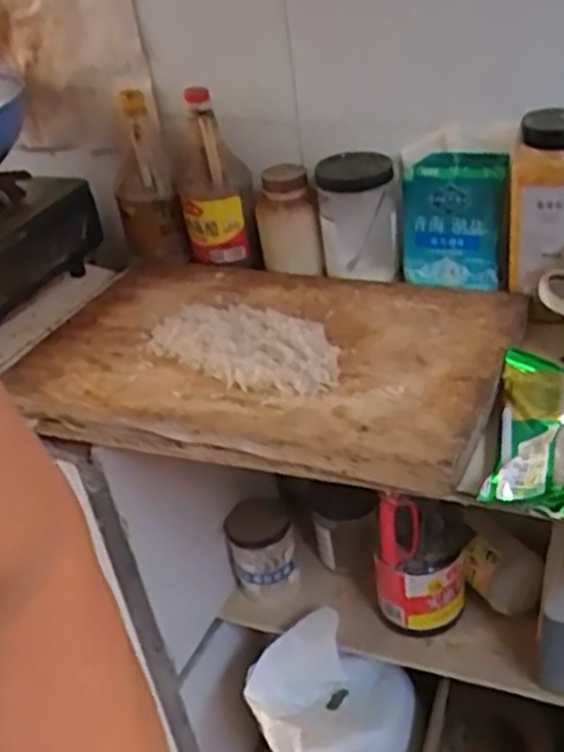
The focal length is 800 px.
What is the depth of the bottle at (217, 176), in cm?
93.6
